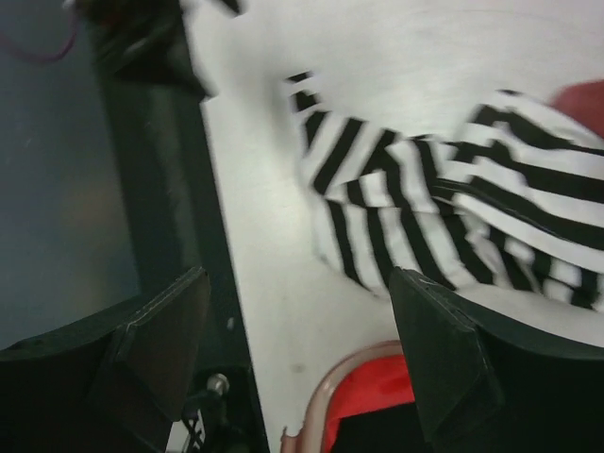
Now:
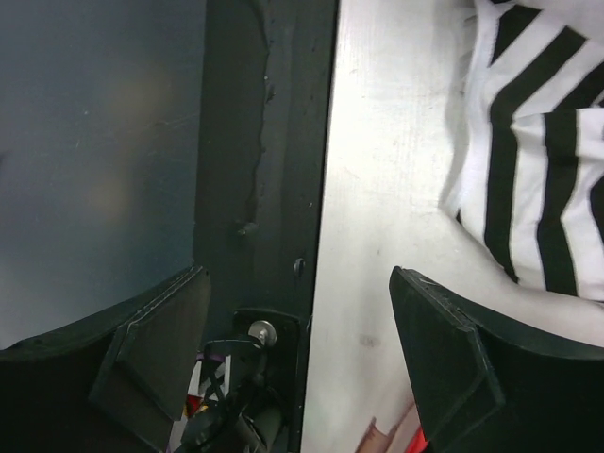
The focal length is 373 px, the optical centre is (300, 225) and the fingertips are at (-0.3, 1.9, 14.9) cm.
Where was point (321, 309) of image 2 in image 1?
[256, 352]
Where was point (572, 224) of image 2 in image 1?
[394, 249]
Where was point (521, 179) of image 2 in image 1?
[352, 226]
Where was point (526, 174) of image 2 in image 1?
[353, 222]
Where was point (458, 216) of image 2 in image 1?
[324, 260]
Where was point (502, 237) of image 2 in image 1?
[353, 269]
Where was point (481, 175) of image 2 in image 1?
[327, 228]
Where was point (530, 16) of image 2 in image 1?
[321, 117]
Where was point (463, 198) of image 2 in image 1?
[323, 246]
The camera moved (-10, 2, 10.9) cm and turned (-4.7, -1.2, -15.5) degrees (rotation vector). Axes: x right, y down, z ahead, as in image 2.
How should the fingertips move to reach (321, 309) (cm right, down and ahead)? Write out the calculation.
In image 1: (256, 352)
Lens distortion: small
Corrected for the turn = (256, 352) rotated by (4.7, 1.2, 15.5) degrees = (237, 304)
Shift in x = 237 - 321 = -84 px
Pixels from centre = 237 - 300 = -63 px
Depth = (focal length * move right - pixels from centre * move ahead) / shift = (373 * (-10) - (-63) * 10.9) / (-84) = (-3730 - (-686.7)) / (-84) = -3043.3 / (-84) = 36.2 cm
Right of the camera = (x - centre x) * depth / focal length = (321 - 300) * 36.2 / 373 = 2.0 cm
Down from the camera = (y - centre y) * depth / focal length = (309 - 225) * 36.2 / 373 = 8.2 cm
From the fingertips = (right, down, depth) - fingertips = (2.0, 8.2, 36.2) - (-0.3, 1.9, 14.9) = (2.3, 6.3, 21.3) cm
Between the fingers? no
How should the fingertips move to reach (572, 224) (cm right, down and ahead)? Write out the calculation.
In image 1: (394, 249)
Lens distortion: small
Corrected for the turn = (394, 249) rotated by (4.7, 1.2, 15.5) degrees = (396, 244)
Shift in x = 396 - 572 = -176 px
Pixels from centre = 396 - 300 = 96 px
Depth = (focal length * move right - pixels from centre * move ahead) / shift = (373 * (-10) - 96 * 10.9) / (-176) = (-3730 - 1046.4) / (-176) = -4776.4 / (-176) = 27.1 cm
Right of the camera ~ 20.1 cm
Down from the camera ~ -0.1 cm
From the fingertips = (right, down, depth) - fingertips = (20.1, -0.1, 27.1) - (-0.3, 1.9, 14.9) = (20.4, -2.0, 12.2) cm
Between the fingers? no
